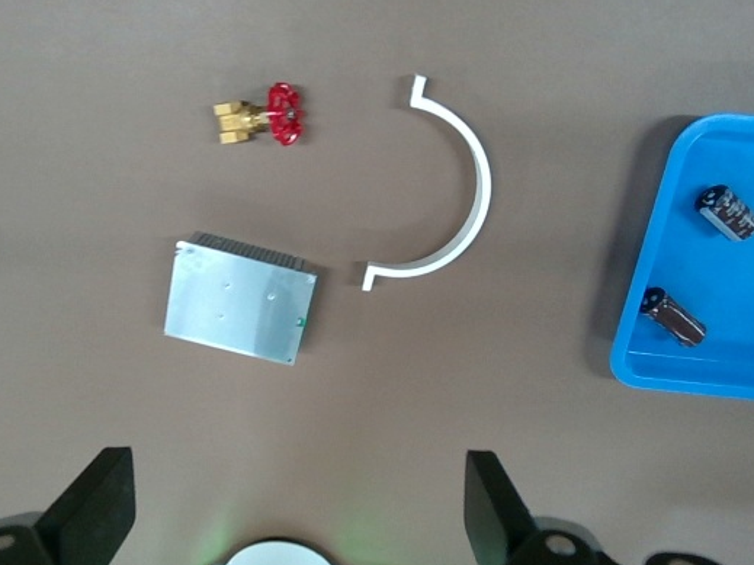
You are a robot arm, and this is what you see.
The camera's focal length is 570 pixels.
### From the camera's view, which side of the gripper is the white curved bracket on, left or right?
right

### Want the metal box @ x=240, y=297 closer to the image centre? Push it from which side, right or left?
left

### To back off from the white curved bracket, should the gripper head right or left in the camera's view?
left

### If this photo were flipped top-to-bottom, on which side would the metal box @ x=240, y=297 appear, left or right?
left

